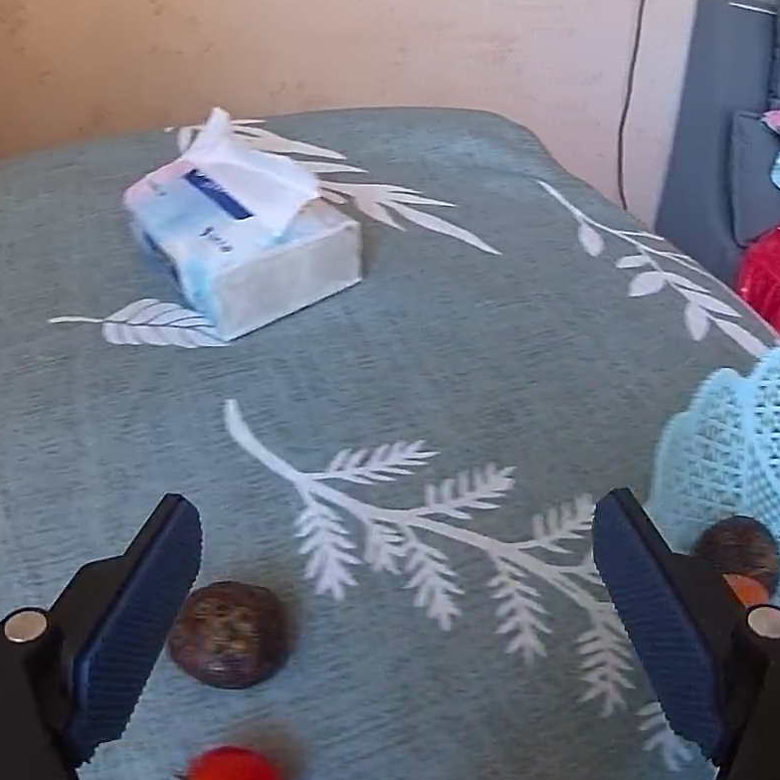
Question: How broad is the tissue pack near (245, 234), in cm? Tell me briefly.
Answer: To fit around the tissue pack near (245, 234), the fingers should spread 9 centimeters.

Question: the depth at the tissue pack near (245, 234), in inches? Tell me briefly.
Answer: From the lens, the tissue pack near (245, 234) is about 12 inches away.

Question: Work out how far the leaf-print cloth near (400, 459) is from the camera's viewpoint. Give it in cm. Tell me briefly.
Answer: The distance between the lens and the leaf-print cloth near (400, 459) is 26 centimeters.

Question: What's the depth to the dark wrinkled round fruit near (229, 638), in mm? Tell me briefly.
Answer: Looking through the camera, the dark wrinkled round fruit near (229, 638) is about 174 millimeters away.

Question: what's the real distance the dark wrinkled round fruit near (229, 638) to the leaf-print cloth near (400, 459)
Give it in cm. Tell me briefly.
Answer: Straight-line distance, the dark wrinkled round fruit near (229, 638) to the leaf-print cloth near (400, 459): 11 centimeters.

